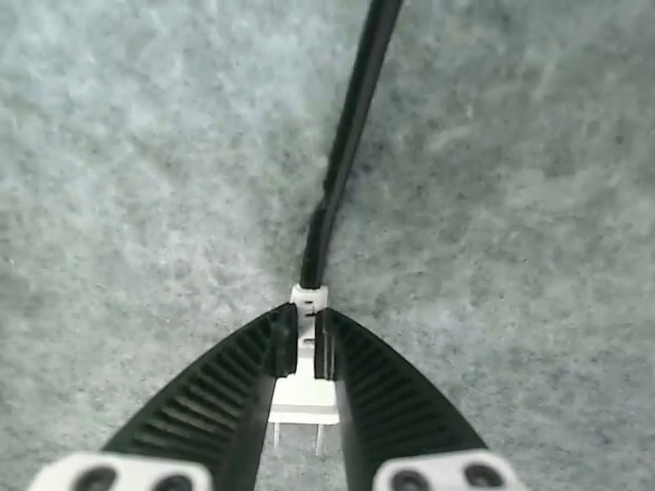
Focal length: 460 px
distance camera the point at x=353, y=133
In centimetres, please. Leave out the unit.

10.2

distance camera the point at x=322, y=328
In centimetres, please. Leave out the unit.

11.7

distance camera the point at x=566, y=89
In centimetres, please. Leave out the unit.

9.7

distance camera the point at x=586, y=44
In centimetres, please. Leave out the unit.

9.3

distance camera the point at x=614, y=440
In centimetres, please. Leave out the unit.

14.6

distance camera the point at x=528, y=359
In centimetres, please. Leave out the unit.

13.1

Tell me how far into the scene the point at x=121, y=438 sits, measured from the camera. In centimetres, please. Leave out the unit.

8.0

Not the pixel distance, the real one: how far is the point at x=322, y=328 from the point at x=614, y=440, in centimetres? Leave out the unit.

10.4

